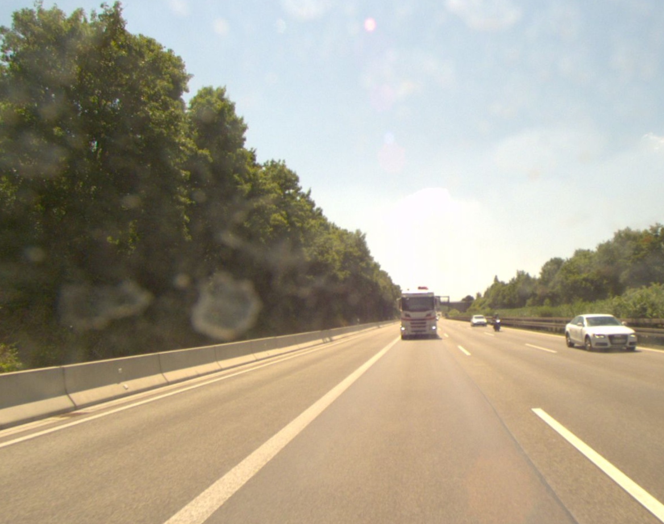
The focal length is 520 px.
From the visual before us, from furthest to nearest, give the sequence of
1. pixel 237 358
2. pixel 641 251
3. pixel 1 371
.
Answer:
pixel 641 251
pixel 237 358
pixel 1 371

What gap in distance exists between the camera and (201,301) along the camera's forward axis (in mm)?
28657

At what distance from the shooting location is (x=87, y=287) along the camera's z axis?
18.8 m

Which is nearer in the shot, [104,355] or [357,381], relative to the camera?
[357,381]

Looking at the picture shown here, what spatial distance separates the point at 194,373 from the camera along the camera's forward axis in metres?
15.4

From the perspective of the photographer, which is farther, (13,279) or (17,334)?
(13,279)

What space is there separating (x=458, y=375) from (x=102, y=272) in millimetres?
14278

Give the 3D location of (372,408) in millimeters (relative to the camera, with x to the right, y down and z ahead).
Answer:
(799, 2692, 9256)

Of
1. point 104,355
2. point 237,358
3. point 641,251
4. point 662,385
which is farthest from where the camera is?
point 641,251

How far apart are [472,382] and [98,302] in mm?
14386

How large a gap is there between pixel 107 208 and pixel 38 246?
230 cm

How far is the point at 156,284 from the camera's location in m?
24.8

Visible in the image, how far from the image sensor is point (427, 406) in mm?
9187

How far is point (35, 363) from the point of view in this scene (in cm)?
1441

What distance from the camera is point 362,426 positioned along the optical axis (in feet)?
25.6

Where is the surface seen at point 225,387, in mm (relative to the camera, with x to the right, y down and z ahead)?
(-2574, 3259, 13652)

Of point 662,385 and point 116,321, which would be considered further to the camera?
point 116,321

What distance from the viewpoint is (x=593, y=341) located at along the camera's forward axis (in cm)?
2062

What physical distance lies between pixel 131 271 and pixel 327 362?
10.3 m

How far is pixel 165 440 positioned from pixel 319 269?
132ft

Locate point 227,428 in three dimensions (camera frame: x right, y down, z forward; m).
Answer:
(-1.59, 2.66, 8.37)

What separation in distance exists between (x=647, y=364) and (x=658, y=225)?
226 feet

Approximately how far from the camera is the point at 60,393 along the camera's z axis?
33.7 ft
